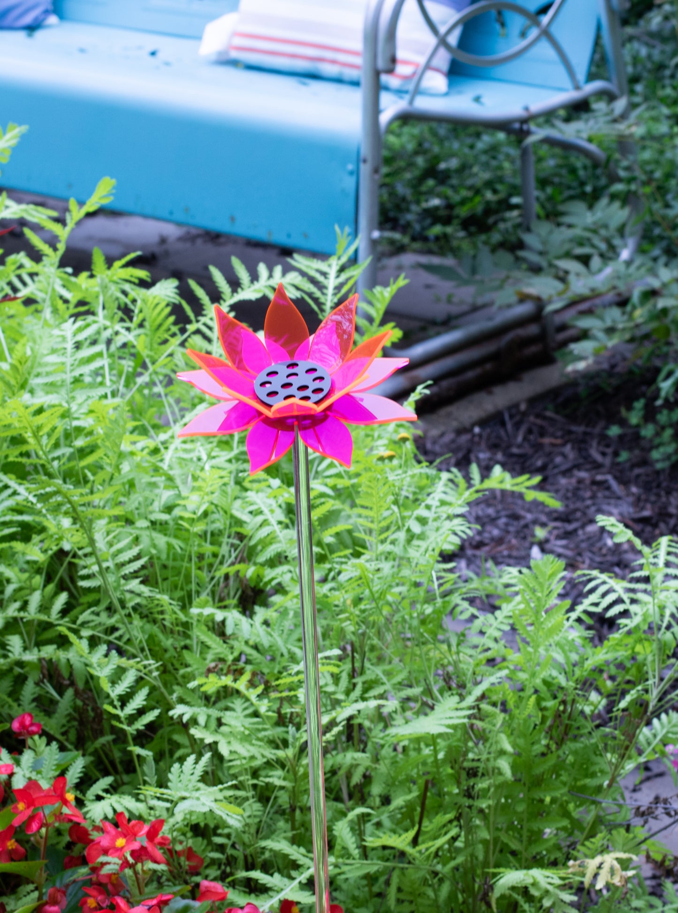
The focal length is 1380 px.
The dark perforated flower center, length end to end? About 5.4 centimeters, I think.
the flower sculpture near (294, 383), width My estimate is 15.9 centimeters.
Looking at the orange flower petal near (334, 336), how wide is it? Around 2.9 centimeters, I'd say.
The orange flower petal near (334, 336) from the pink petal with orange edge near (370, 410), distance? Best guess: 11.1 centimeters.
